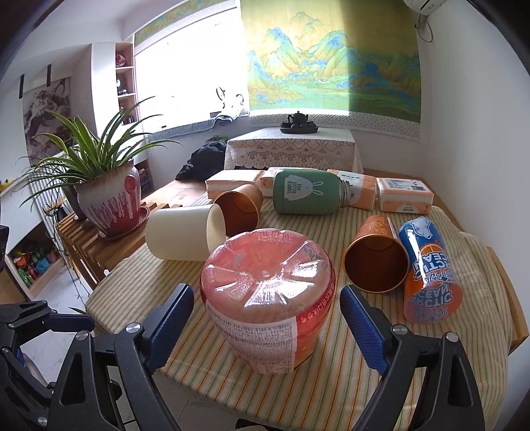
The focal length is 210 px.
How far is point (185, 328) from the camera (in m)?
0.184
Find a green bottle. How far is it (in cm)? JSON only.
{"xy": [298, 190], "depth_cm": 31.0}
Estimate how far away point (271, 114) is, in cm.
154.2
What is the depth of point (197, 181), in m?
1.490
